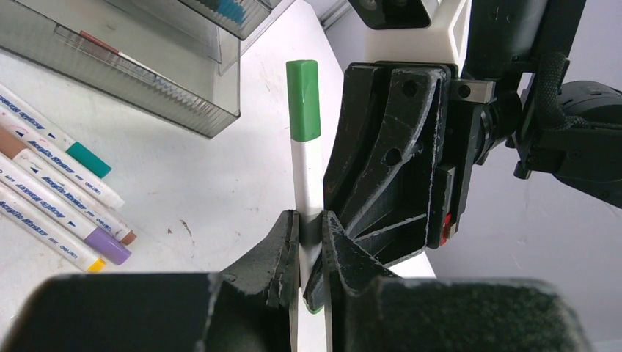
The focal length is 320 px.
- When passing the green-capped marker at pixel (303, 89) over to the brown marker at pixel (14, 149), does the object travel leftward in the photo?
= yes
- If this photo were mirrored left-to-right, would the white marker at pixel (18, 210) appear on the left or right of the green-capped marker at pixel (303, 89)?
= right
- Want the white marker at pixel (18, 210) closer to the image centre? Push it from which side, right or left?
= left
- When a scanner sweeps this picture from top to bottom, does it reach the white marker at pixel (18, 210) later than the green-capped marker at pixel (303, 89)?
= yes
